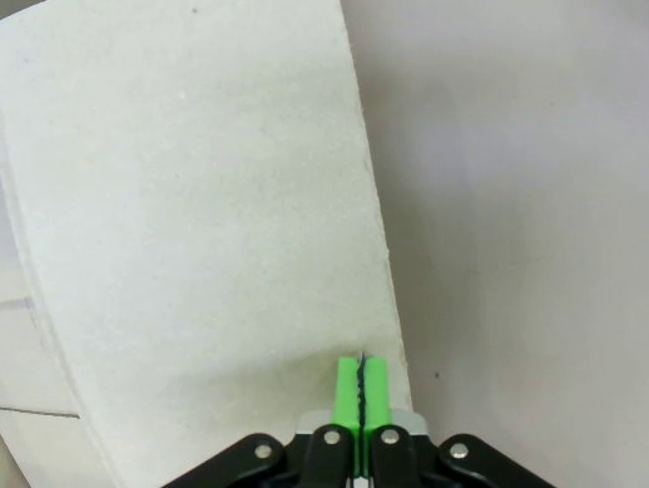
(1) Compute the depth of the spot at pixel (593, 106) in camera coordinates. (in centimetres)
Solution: 17.8 centimetres.
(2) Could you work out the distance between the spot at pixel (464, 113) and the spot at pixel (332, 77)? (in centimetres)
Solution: 9.2 centimetres.
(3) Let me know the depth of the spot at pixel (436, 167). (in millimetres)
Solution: 199 millimetres.
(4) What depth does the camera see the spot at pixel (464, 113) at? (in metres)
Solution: 0.191 metres.
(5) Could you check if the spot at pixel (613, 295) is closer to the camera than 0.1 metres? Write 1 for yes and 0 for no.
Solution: 0
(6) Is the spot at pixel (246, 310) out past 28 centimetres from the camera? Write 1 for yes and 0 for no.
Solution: 0
